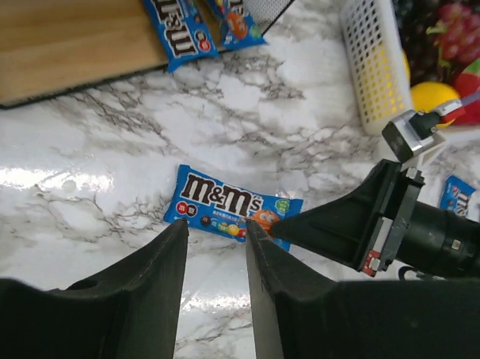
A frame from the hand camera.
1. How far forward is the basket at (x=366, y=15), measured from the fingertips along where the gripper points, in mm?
around 344 mm
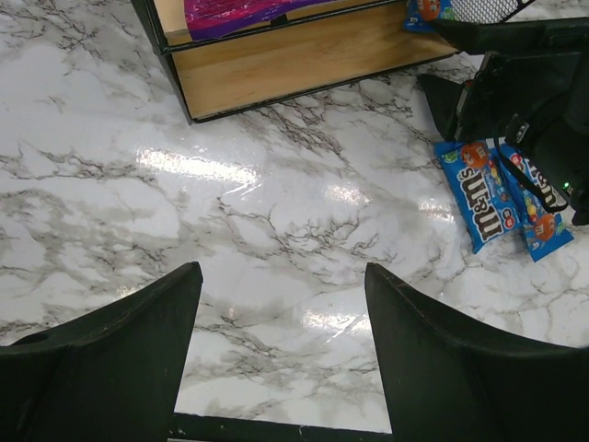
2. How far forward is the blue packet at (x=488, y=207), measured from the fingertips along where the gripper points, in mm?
around 184 mm
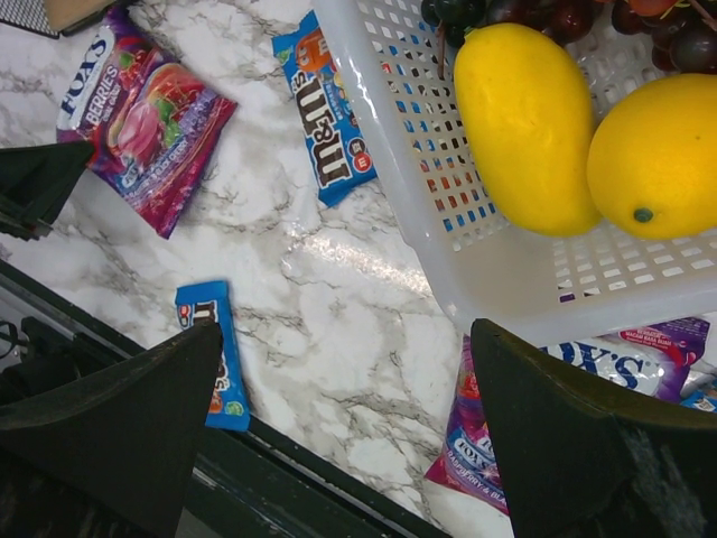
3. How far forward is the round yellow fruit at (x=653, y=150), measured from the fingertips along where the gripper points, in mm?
around 64 mm
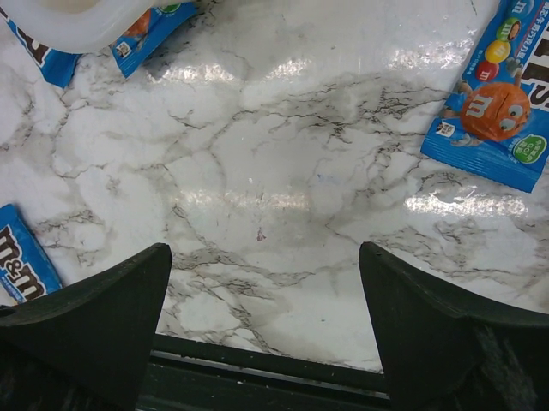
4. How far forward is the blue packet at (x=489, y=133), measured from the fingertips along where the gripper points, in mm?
around 67 mm
